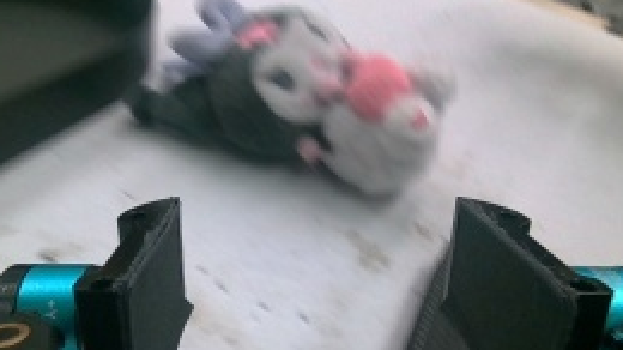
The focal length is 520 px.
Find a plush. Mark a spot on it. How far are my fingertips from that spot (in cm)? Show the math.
Where the fingertips would meet: at (315, 267), depth ≈ 11.4 cm
Plush: at (269, 92), depth ≈ 20.4 cm
Ahead = object depth - fingertip depth = 20.4 - 11.4 = 9.0 cm
Right of the fingertips ≈ -1.0 cm
Down from the fingertips ≈ -6.2 cm
Distance = sqrt(ahead^2 + right^2 + down^2) = sqrt(9.0^2 + (-1.0)^2 + (-6.2)^2) = 11.0 cm
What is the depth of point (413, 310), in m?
0.19
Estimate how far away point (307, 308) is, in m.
0.18
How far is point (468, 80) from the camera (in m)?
0.34
